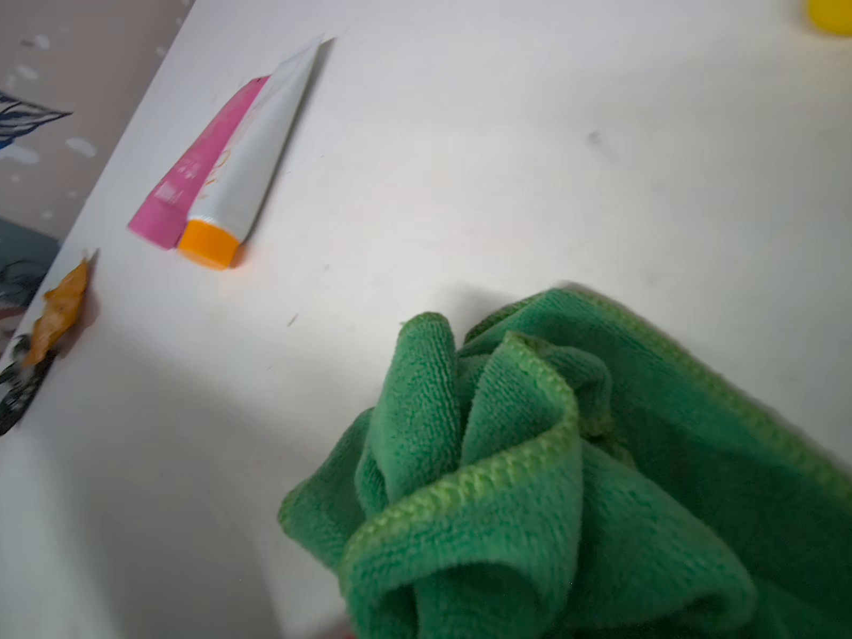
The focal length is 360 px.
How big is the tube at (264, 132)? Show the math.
Real size: about 14.8 cm
Endpoints: (197, 263), (311, 43)
Size in the image = sqrt((311 - 197)^2 + (263 - 43)^2) = 248 px
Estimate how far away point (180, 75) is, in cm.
35.8
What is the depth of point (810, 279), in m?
0.082
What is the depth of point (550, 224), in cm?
11.1
